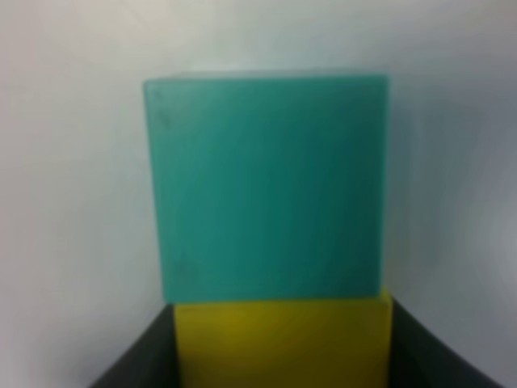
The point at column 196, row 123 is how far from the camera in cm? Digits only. 8.4
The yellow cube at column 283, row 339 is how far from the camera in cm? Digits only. 9.7
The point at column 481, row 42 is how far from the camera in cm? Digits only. 11.3
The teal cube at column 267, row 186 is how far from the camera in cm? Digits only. 8.6
